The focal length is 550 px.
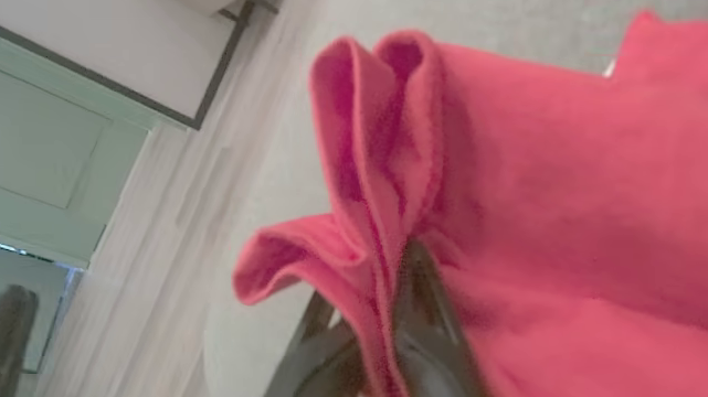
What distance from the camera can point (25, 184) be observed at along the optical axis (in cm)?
255.4

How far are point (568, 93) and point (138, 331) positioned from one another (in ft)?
6.467

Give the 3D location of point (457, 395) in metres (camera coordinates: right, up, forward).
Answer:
(0.013, -0.024, 0.066)

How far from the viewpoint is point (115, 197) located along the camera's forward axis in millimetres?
2783

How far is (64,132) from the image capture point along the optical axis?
2604 mm

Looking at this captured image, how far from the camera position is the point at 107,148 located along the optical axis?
2723 mm

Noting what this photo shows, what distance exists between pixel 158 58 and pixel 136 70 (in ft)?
0.305

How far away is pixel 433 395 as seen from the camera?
67mm

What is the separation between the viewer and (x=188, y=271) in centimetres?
169.2

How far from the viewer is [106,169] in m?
2.738

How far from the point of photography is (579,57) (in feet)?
0.609

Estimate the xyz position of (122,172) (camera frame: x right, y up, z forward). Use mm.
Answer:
(-1163, 129, 2766)

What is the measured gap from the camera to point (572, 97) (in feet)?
0.369

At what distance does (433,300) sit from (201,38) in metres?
2.247

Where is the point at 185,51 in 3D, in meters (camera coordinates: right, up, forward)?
(-0.650, 0.566, 2.129)

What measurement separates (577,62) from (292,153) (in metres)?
0.236
